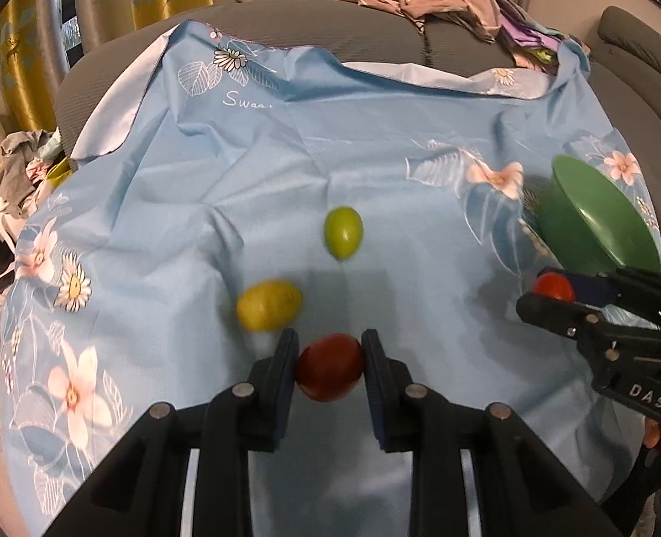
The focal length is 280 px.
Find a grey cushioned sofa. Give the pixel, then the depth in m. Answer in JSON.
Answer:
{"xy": [376, 33], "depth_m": 0.393}

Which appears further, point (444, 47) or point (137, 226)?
point (444, 47)

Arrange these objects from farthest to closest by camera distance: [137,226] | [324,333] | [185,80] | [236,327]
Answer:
1. [185,80]
2. [137,226]
3. [324,333]
4. [236,327]

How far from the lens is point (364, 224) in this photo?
10.06 inches

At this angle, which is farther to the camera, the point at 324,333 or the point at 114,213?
the point at 114,213

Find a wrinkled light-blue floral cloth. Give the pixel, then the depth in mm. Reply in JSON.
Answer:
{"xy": [286, 160], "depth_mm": 265}

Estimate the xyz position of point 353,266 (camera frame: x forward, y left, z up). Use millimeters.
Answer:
(229, -19, 2)

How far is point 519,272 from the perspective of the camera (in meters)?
0.222

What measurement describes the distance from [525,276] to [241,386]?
0.833 ft

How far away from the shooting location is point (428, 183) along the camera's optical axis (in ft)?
0.892

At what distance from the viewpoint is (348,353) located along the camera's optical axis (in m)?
0.104

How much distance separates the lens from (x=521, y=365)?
0.176 metres

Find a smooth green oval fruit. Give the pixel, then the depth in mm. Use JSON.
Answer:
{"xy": [342, 233], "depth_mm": 215}

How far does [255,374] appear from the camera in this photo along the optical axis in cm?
8.9

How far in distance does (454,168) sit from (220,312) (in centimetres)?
27.5

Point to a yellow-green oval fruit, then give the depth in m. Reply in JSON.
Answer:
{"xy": [268, 304], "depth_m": 0.175}

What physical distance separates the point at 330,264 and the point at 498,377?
0.536 feet

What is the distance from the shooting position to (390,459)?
143 millimetres

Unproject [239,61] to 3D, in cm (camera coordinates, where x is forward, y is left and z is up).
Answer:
(34.3, 14.7, 33.3)

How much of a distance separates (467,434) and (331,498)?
0.118 meters

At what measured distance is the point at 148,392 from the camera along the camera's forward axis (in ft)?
0.509

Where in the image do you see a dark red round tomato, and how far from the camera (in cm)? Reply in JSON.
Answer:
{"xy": [330, 373], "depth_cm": 9.9}
